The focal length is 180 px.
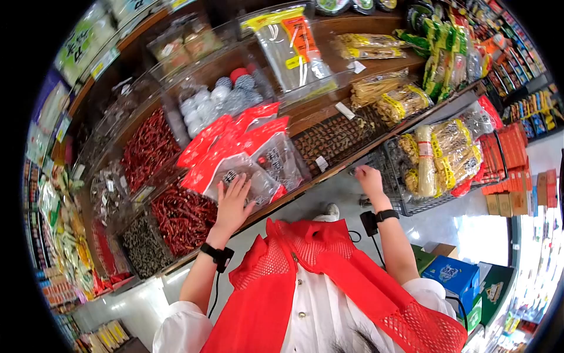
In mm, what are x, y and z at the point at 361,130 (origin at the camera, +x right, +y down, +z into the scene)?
(279, -265, 748)

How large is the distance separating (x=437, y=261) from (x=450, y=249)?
78.4 cm

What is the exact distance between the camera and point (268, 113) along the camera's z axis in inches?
19.00

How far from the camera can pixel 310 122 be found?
0.739 meters

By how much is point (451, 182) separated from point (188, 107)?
1.087 m

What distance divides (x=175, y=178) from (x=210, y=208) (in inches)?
6.70

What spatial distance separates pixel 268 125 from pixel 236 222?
0.918ft

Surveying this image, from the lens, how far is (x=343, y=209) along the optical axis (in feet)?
4.858

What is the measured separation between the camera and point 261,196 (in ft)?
1.849

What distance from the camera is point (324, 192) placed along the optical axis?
1.404 metres

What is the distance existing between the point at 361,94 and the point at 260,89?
0.422 m

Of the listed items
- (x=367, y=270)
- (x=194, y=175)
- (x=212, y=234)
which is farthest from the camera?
(x=194, y=175)

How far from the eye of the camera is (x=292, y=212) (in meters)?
1.344

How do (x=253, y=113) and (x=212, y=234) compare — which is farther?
(x=253, y=113)

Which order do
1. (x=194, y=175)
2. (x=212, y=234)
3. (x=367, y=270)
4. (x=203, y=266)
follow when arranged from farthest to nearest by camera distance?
(x=194, y=175) → (x=212, y=234) → (x=203, y=266) → (x=367, y=270)

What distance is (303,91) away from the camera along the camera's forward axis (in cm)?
51.3

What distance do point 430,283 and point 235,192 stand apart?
1.558 ft

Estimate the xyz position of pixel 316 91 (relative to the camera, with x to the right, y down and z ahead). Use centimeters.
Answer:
(5.9, -33.5, 55.6)

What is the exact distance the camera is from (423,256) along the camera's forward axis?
3.589 feet

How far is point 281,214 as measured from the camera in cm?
134.6

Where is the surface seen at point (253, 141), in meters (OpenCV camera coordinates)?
(-0.128, -0.138, 0.494)
